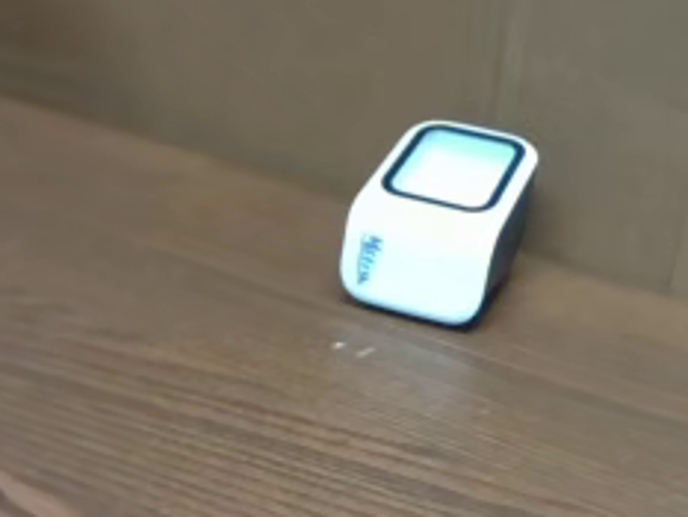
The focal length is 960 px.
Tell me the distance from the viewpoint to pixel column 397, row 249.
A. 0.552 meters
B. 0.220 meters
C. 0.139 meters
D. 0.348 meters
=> A
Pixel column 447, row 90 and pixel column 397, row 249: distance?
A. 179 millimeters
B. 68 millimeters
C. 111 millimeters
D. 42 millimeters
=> A
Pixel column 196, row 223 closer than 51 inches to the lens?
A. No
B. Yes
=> B
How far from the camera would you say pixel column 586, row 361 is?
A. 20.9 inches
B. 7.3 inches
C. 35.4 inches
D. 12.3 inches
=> A
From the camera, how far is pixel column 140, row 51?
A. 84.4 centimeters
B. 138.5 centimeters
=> A
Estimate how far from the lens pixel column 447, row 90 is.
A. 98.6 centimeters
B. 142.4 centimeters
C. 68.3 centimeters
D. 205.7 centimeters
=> C
